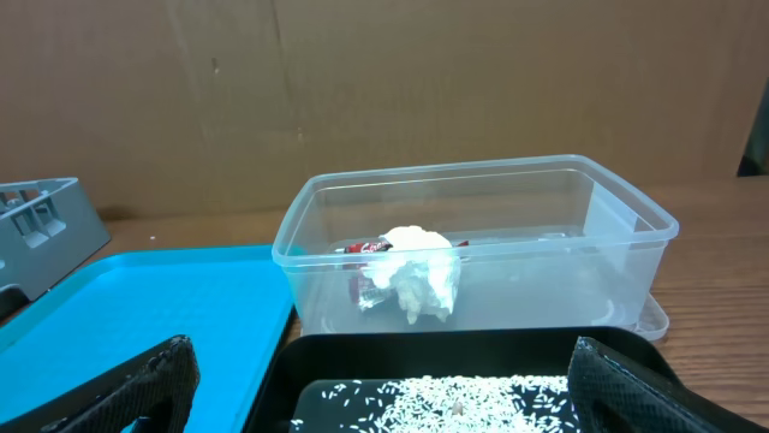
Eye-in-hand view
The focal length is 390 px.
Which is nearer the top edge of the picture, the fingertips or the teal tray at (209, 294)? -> The teal tray at (209, 294) is nearer the top of the picture than the fingertips.
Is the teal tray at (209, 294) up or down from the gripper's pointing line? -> For pointing at the teal tray at (209, 294), the required vertical shift in the end effector's frame is down.
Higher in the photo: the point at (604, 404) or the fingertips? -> The fingertips are higher in the photo.
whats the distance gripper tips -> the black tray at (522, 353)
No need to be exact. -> The gap is 239 mm.
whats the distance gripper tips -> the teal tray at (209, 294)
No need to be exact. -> The gap is 406 mm.
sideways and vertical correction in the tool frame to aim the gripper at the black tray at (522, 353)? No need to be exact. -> Shift 106 mm to the right and 147 mm down.
